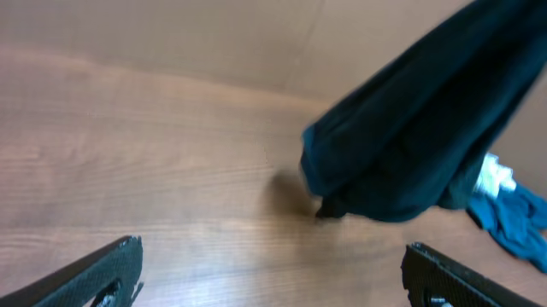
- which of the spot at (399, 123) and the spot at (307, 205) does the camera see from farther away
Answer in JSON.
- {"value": "spot at (307, 205)"}
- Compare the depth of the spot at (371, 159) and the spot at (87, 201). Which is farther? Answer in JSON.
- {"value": "spot at (87, 201)"}
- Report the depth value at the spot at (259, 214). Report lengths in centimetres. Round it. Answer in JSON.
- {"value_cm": 45}
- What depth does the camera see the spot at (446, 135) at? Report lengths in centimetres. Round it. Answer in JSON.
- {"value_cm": 25}
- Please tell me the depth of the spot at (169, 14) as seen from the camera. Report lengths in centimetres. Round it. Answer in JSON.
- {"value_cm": 53}
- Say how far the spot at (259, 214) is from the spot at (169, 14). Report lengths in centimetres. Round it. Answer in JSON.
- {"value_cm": 41}
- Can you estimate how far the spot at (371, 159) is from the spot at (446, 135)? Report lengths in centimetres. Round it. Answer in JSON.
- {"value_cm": 8}
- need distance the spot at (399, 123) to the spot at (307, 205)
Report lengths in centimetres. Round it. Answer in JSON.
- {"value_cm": 27}
